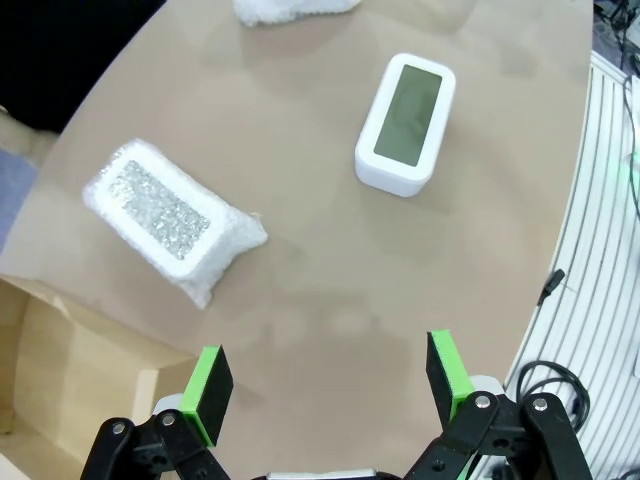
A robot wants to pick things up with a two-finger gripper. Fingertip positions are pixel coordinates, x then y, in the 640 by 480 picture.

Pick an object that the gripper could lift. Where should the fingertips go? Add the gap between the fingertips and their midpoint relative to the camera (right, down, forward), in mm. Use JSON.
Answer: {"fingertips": [[362, 112], [446, 142]], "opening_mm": 90, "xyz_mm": [82, -119, 345]}

